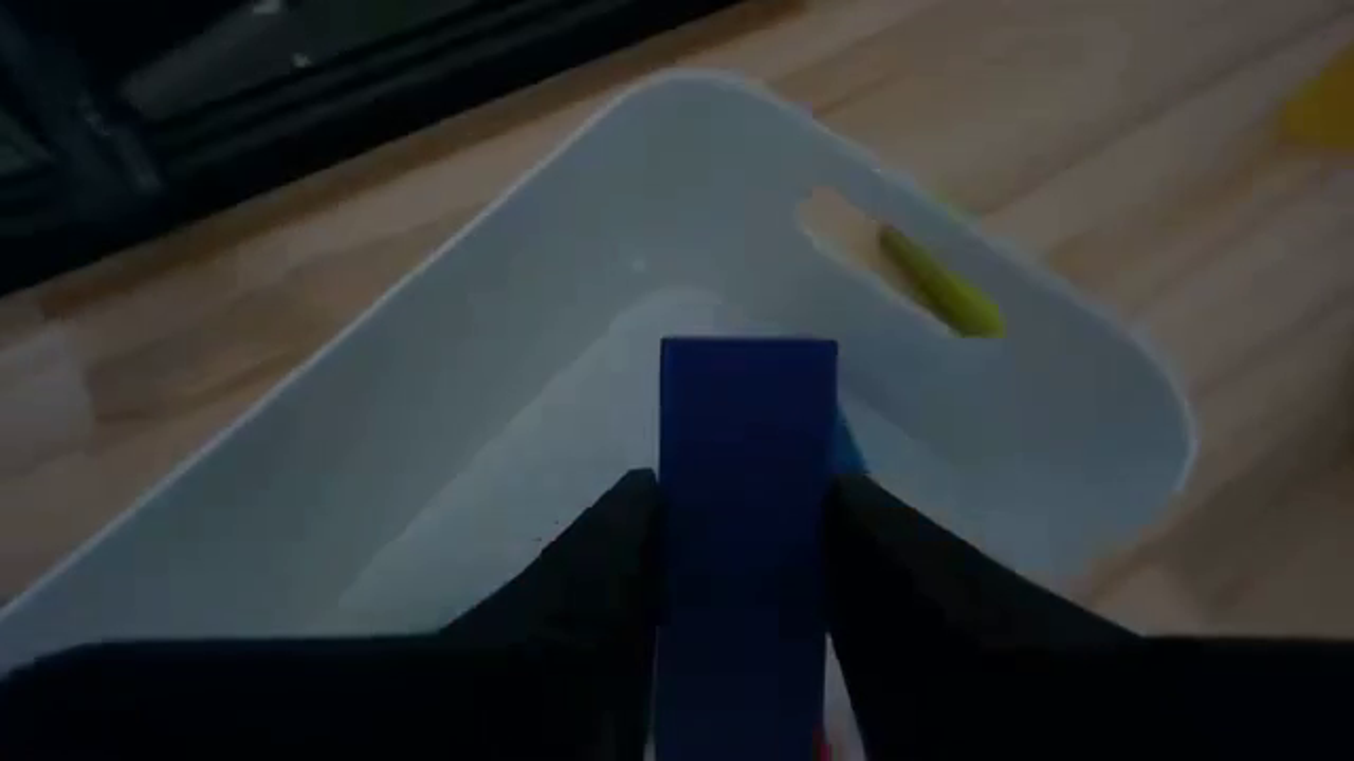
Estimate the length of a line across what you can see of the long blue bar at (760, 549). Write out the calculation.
Physical size: about 2.0 cm
Edges: (665, 548), (822, 551)
Apparent size = sqrt((822 - 665)^2 + (551 - 548)^2) = 157 px
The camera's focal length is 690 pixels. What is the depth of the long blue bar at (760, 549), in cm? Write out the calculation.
Depth = focal length * physical size / apparent size = 690 * 2.0 / 157 = 8.8 cm
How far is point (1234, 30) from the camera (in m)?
0.29
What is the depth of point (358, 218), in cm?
23.0
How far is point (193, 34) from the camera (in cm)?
23.9
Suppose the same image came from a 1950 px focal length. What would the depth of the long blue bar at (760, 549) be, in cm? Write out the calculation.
Depth = focal length * physical size / apparent size = 1950 * 2.0 / 157 = 24.8 cm
